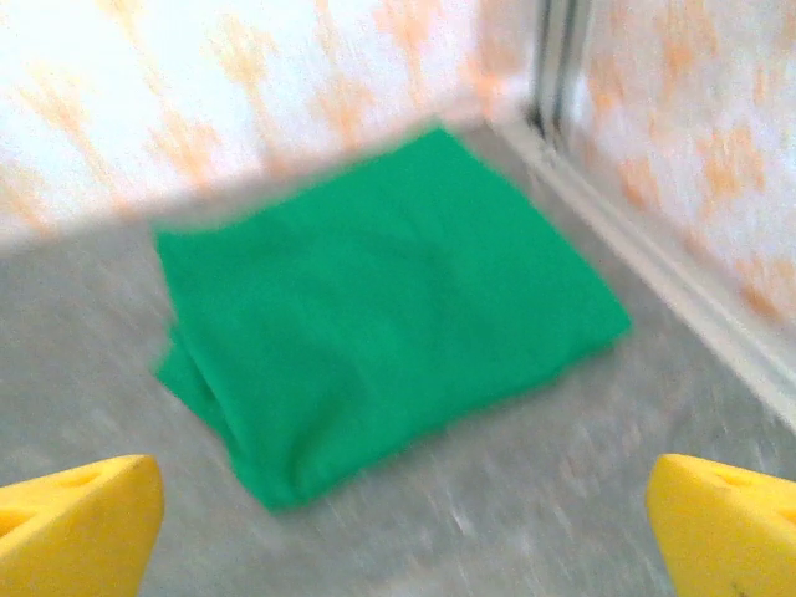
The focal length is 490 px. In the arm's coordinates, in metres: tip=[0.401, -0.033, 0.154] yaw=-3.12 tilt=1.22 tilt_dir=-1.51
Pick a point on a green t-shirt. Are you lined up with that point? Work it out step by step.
Green t-shirt: at (386, 311)
Going straight down, the gripper lands: below the picture
Gap right in the picture ≈ -0.022 m
Gap up in the picture ≈ 0.141 m
Picture right, in the arm's axes = (cos(yaw), sin(yaw)) = (cos(-3.12), sin(-3.12)) = (-1.000, -0.022)
Picture up, in the arm's axes = (-sin(yaw), cos(yaw)) = (0.022, -1.000)
Move = gap right × picture right + gap up × picture up = -0.022 × (-1.000, -0.022) + 0.141 × (0.022, -1.000) = (0.025, -0.141) m
New position = tip + move = (0.401, -0.033) + (0.025, -0.141) = (0.426, -0.174) m
Length of the move = √(0.025² + (-0.141)²) = 0.143 m
Lined up (within 0.02 m)? 0.143 ≥ 0.02, so no
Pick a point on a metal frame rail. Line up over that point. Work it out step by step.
Metal frame rail: at (672, 286)
Going straight down, the gripper lands: below the picture
Gap right in the picture ≈ 0.157 m
Gap up in the picture ≈ 0.180 m
Picture right, in the arm's axes = (cos(yaw), sin(yaw)) = (cos(-3.12), sin(-3.12)) = (-1.000, -0.022)
Picture up, in the arm's axes = (-sin(yaw), cos(yaw)) = (0.022, -1.000)
Move = gap right × picture right + gap up × picture up = 0.157 × (-1.000, -0.022) + 0.180 × (0.022, -1.000) = (-0.153, -0.183) m
New position = tip + move = (0.401, -0.033) + (-0.153, -0.183) = (0.248, -0.216) m
Length of the move = √((-0.153)² + (-0.183)²) = 0.239 m
Lined up before moving (within 0.02 m)? 0.239 ≥ 0.02, so no
